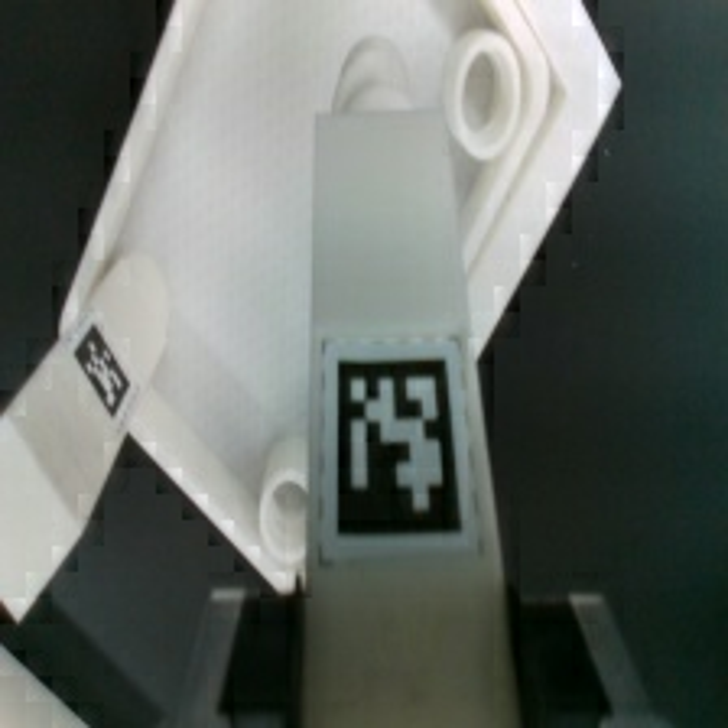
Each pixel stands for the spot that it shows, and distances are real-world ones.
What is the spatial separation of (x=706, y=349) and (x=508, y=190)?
0.159 m

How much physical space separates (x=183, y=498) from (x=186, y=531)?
1.3 cm

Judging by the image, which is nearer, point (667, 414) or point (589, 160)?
point (589, 160)

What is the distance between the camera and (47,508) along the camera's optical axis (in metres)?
0.162

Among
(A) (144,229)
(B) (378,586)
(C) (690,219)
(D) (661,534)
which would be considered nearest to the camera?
(B) (378,586)

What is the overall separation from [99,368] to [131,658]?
0.568 feet

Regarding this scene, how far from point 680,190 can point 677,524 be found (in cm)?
13.0

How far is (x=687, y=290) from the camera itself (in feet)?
1.032

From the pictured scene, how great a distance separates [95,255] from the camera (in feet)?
0.834

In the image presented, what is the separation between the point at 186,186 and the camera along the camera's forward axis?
27.2cm

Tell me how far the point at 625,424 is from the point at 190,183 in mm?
275

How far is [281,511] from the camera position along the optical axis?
0.295 meters

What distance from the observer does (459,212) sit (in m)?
0.288

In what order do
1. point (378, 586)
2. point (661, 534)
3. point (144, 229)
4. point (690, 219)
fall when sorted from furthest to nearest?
point (661, 534) > point (690, 219) > point (144, 229) > point (378, 586)

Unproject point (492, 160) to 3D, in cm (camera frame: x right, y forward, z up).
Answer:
(6.5, 27.1, 5.9)

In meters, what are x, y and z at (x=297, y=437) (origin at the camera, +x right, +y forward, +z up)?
(-0.043, 0.306, -0.027)

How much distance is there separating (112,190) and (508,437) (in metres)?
0.236

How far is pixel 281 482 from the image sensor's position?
0.283 m

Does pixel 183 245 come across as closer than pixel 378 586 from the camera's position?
No

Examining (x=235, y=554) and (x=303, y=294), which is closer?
(x=303, y=294)

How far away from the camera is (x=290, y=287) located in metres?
0.288

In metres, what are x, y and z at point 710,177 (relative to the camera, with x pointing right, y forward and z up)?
(0.200, 0.301, 0.060)

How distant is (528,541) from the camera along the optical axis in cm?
34.0
